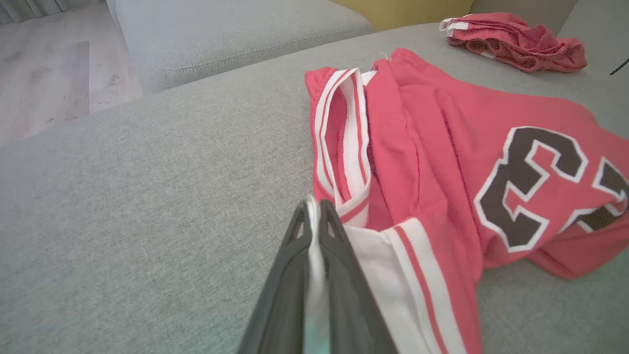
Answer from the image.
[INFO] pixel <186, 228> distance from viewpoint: 15 cm
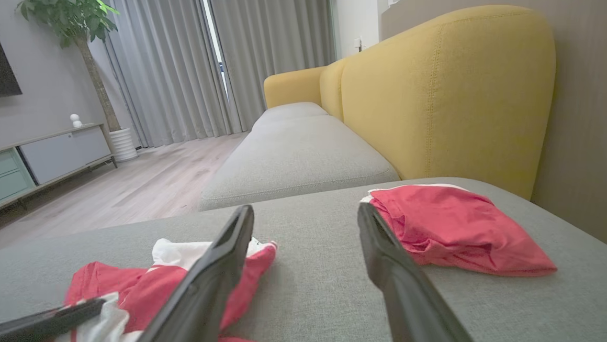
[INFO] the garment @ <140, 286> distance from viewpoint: 22 cm
